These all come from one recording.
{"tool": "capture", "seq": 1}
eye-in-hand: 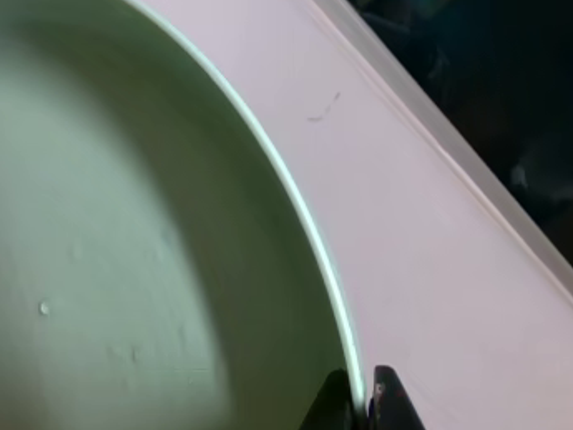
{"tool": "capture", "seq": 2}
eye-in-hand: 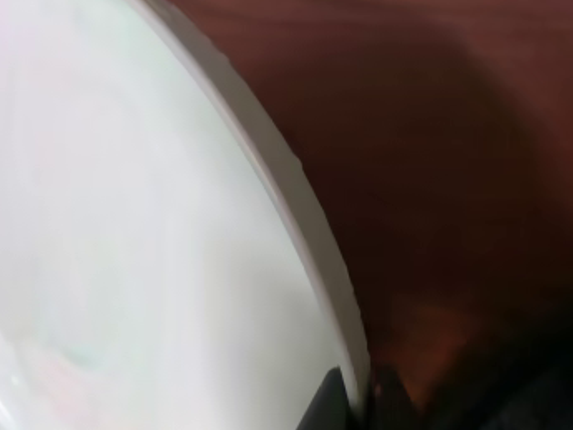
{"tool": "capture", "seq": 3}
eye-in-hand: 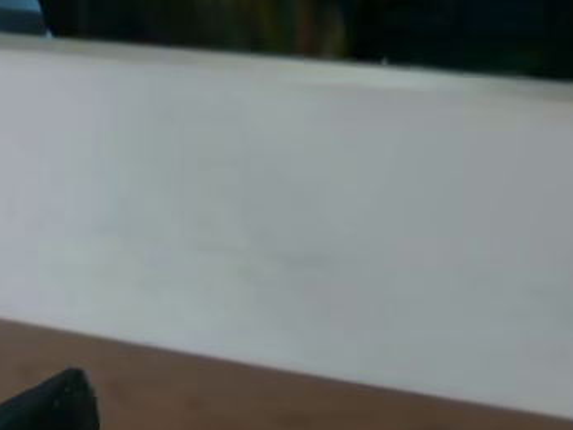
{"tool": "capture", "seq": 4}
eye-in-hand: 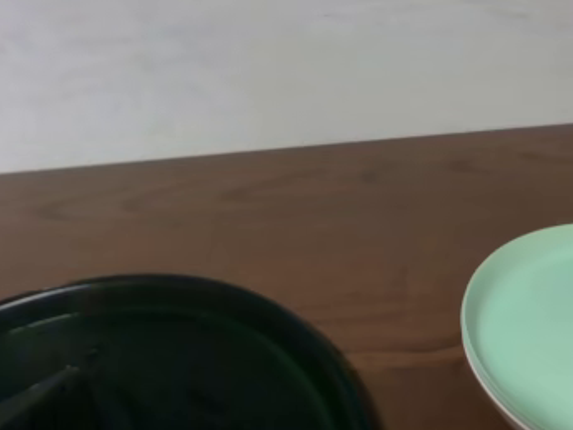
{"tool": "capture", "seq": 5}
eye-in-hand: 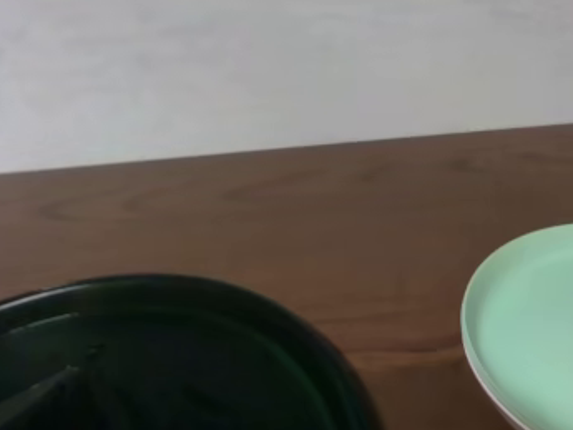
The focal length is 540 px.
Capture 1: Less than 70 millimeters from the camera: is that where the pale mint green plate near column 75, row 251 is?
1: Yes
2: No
2
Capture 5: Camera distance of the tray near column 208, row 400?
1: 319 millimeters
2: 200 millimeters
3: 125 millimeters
1
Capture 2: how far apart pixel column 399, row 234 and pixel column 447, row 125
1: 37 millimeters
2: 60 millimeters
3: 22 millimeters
2
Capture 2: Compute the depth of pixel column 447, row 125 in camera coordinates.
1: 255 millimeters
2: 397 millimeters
1
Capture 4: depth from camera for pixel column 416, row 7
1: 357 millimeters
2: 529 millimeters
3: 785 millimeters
2
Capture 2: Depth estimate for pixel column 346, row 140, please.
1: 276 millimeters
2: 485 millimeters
1
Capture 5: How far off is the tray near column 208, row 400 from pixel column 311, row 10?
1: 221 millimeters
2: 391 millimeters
2
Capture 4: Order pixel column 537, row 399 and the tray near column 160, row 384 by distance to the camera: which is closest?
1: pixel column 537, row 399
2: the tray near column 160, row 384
1
